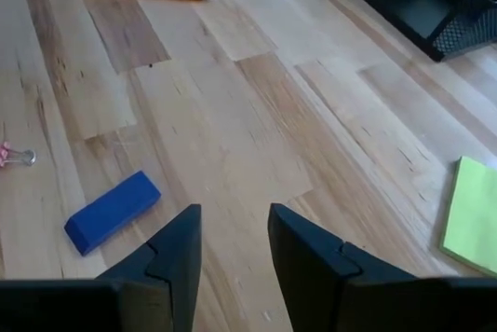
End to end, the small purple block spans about 5 centimeters.
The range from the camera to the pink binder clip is 18 centimeters.
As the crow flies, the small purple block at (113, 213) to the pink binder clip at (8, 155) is 8 centimeters.
